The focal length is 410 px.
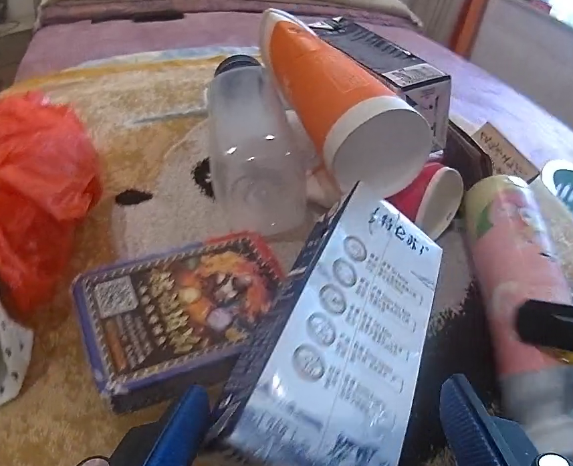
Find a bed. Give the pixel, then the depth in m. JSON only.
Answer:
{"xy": [219, 5], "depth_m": 1.407}

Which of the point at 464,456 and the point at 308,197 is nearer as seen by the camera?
the point at 464,456

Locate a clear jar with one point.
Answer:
[253,166]

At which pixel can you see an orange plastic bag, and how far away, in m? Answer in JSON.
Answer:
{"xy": [33, 192], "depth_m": 0.151}

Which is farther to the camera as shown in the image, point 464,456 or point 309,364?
point 309,364

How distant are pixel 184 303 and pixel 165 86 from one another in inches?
9.03

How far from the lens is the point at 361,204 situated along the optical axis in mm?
159

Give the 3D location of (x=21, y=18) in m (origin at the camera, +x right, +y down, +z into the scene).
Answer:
(-1.364, -1.125, 1.560)

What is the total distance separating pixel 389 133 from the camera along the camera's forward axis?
182 millimetres

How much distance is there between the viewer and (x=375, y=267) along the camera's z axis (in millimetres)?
140

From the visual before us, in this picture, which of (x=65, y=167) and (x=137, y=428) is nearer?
(x=137, y=428)

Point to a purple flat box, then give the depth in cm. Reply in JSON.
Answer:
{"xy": [172, 313], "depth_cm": 15.5}

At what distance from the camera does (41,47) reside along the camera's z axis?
38.90 inches

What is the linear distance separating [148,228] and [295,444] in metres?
0.15

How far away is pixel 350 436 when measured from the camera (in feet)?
0.32

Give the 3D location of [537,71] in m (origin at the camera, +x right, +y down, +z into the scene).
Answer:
(1.350, -0.949, 1.856)

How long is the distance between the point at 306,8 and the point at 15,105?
1679mm

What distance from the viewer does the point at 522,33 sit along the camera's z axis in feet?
6.17

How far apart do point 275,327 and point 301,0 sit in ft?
5.81

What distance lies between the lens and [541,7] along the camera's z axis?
69.68 inches

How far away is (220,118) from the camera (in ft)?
0.71
